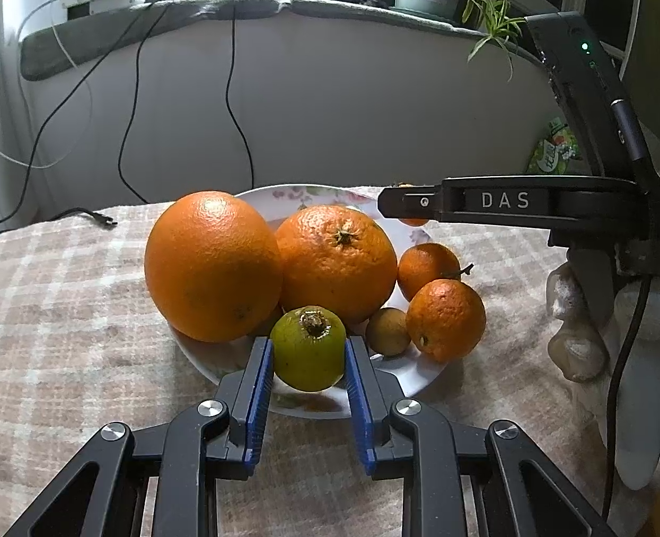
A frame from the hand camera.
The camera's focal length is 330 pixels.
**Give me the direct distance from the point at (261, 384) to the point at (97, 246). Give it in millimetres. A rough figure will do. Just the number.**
219

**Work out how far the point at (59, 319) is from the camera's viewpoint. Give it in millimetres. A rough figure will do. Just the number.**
166

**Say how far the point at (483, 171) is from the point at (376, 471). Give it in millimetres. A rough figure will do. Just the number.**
846

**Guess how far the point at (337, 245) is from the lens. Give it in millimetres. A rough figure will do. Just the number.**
162

